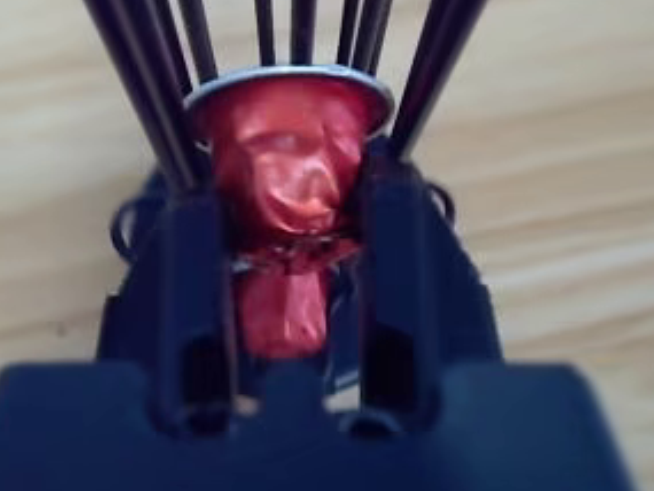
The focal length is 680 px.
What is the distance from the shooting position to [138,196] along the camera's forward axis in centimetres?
24.2

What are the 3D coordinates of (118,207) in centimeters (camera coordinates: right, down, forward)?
(-7.6, -1.4, 24.4)

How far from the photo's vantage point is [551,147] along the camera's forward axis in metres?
0.263

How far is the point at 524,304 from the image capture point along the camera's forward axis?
0.249m

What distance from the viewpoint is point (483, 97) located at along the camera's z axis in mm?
265

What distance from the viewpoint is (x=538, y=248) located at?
0.253 m

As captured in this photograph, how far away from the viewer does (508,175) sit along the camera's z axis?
25.9cm

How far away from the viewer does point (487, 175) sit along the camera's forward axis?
25.9 centimetres

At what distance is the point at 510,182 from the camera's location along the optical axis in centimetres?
25.9

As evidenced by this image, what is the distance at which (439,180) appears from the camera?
0.257 meters
